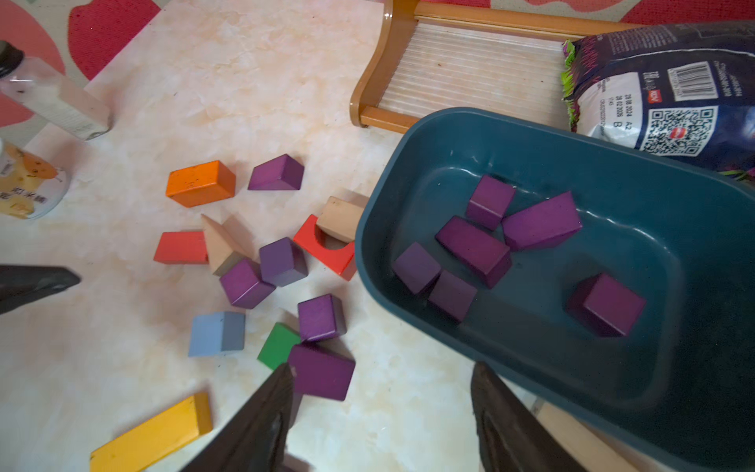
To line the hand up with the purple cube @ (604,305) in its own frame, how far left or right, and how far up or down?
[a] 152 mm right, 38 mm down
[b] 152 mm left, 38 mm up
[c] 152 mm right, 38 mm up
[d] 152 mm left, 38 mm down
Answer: a
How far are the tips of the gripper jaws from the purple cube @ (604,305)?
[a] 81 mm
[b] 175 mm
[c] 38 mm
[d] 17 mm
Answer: b
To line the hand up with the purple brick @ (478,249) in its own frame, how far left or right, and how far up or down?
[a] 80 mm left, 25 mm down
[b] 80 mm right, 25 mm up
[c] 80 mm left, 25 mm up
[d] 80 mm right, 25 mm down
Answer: d
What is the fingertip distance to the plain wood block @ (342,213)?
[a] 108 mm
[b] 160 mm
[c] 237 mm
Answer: b
